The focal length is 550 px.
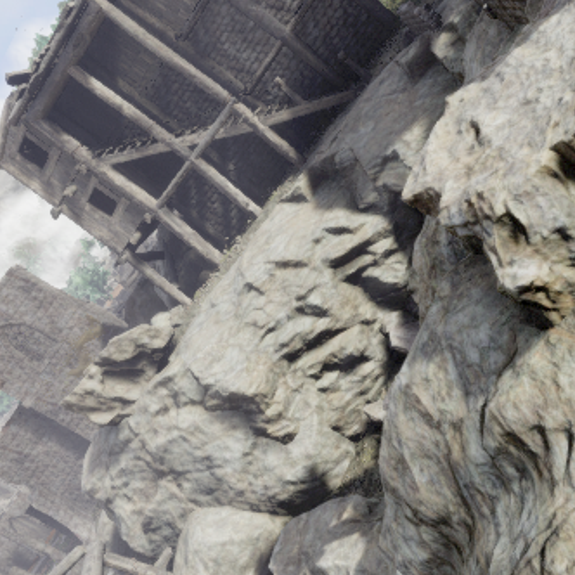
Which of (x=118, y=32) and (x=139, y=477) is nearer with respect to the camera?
(x=139, y=477)

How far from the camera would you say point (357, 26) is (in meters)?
19.4

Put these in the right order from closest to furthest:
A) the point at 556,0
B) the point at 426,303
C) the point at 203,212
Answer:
the point at 556,0, the point at 426,303, the point at 203,212

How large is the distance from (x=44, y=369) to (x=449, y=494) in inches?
1229

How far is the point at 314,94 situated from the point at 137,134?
6.85 meters

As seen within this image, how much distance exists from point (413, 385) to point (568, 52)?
242 cm

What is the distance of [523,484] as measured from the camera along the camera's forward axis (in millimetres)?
2749

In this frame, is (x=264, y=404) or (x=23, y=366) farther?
(x=23, y=366)

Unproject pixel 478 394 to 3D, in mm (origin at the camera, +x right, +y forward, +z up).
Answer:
(1161, 3324, -650)

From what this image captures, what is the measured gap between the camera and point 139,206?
2037cm

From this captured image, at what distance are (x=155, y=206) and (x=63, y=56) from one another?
551 centimetres

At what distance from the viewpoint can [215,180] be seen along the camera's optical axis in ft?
63.9

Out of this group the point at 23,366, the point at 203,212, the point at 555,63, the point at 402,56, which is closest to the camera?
the point at 555,63

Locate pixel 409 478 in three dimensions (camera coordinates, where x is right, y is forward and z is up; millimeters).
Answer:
(878, 3928, -1381)

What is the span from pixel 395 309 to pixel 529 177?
42.9 feet

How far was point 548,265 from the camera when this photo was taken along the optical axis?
284 cm

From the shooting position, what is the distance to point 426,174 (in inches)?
158

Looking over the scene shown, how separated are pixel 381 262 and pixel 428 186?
11.8 m

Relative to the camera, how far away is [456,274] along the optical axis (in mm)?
4334

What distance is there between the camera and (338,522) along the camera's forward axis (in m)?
9.73

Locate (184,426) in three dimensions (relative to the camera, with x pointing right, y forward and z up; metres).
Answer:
(-3.15, 16.85, -4.28)

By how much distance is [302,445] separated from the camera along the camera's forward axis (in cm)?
1515

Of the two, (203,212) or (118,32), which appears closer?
(118,32)
